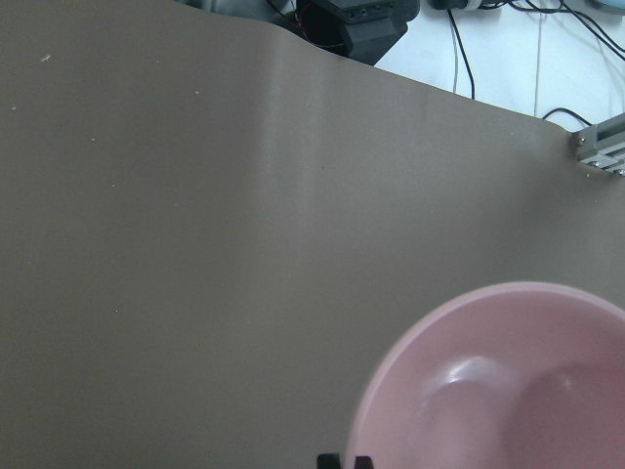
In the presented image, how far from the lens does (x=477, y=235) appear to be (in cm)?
40.6

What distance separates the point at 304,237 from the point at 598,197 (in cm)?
30.9

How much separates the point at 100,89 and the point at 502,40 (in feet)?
1.62

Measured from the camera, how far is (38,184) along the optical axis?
309mm

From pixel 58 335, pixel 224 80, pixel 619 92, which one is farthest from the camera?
pixel 619 92

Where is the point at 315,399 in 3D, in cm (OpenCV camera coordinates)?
(0.2, 12.2, 34.3)

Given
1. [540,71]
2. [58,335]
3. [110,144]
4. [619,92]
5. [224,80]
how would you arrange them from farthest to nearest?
[619,92] > [540,71] > [224,80] > [110,144] > [58,335]

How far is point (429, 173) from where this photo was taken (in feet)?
1.31

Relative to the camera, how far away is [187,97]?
347mm

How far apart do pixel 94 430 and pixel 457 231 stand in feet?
1.04

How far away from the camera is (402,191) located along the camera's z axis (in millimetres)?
390

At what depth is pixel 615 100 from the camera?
0.62 metres

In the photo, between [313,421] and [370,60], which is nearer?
[313,421]

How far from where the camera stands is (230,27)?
364 mm

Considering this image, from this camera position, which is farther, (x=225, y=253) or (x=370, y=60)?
(x=370, y=60)

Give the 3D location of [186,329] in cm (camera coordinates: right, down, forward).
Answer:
(-9.0, 6.6, 32.3)

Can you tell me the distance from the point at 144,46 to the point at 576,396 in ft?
1.16

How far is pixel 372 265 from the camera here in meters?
0.37

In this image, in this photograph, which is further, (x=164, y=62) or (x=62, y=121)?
(x=164, y=62)

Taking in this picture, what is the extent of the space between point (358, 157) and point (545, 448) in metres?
0.25

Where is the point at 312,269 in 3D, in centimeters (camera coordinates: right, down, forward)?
(-0.1, 2.5, 35.7)

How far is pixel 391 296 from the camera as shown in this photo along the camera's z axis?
1.224 feet

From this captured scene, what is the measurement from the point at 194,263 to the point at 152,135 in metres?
0.10
